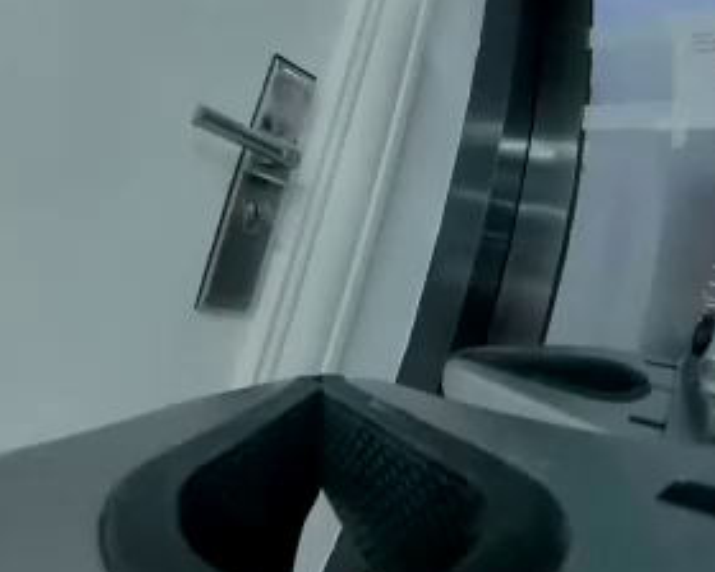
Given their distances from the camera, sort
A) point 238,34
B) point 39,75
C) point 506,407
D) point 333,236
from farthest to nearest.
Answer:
point 333,236
point 238,34
point 39,75
point 506,407

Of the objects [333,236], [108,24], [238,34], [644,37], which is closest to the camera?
[108,24]

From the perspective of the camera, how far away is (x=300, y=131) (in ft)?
1.520

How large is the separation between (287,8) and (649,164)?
0.650 m

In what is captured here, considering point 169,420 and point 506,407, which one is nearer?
point 169,420

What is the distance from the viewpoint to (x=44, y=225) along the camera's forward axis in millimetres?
304

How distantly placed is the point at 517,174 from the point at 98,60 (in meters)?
0.675

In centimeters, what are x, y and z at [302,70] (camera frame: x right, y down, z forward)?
(-6.8, -27.9, 44.2)

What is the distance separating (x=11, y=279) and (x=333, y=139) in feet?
1.333

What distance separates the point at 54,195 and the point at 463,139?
0.641 metres

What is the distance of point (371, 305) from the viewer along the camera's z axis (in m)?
0.597

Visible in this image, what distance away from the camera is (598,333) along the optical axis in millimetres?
620

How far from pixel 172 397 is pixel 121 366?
3.08 inches

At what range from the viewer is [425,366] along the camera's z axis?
0.666 metres

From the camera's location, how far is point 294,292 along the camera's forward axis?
493 millimetres

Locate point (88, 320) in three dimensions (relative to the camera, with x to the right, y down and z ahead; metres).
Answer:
(-0.283, 0.049, 0.360)

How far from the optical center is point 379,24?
46.5 centimetres

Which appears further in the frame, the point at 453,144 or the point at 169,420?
the point at 453,144

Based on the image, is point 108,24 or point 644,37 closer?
point 108,24

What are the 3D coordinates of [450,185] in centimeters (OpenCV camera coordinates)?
(17.1, -17.7, 67.5)

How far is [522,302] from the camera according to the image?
680mm

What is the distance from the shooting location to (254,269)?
0.473 m

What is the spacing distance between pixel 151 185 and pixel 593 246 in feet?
2.246
